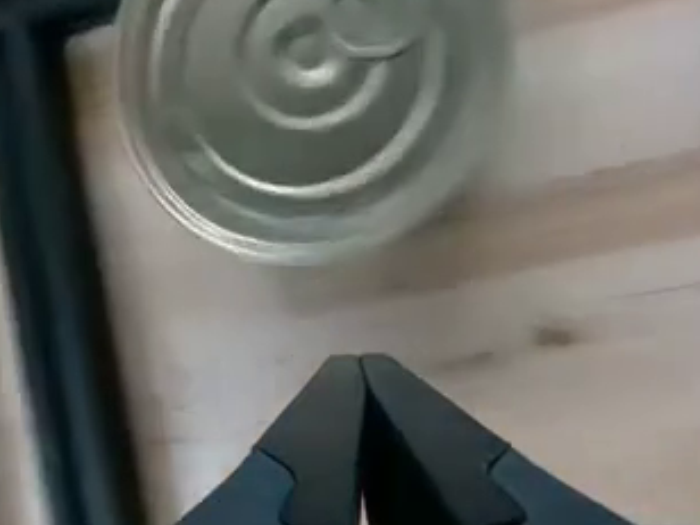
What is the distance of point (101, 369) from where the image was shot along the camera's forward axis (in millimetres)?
202

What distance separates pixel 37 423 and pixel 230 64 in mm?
114

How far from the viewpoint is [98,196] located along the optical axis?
0.210 meters

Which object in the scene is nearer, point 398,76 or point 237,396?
point 398,76

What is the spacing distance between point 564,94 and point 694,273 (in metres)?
0.054

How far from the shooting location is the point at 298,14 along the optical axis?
162 millimetres

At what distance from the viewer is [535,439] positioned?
186 mm

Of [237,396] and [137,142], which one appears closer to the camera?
[137,142]

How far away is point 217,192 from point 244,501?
109mm

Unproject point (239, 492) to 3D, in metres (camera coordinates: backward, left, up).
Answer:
(-0.065, 0.010, -0.020)

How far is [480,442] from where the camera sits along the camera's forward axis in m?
0.076

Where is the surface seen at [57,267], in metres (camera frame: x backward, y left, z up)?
(-0.201, 0.082, -0.001)

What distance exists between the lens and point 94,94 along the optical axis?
210 millimetres

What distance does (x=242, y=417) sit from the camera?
20.0 centimetres

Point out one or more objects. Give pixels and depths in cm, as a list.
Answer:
- dark frame rail (30, 280): 20.1 cm
- loose tin (312, 53): 16.1 cm

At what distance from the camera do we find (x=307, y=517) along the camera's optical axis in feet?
0.199

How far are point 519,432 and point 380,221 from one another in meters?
0.068

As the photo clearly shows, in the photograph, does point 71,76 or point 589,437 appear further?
point 71,76
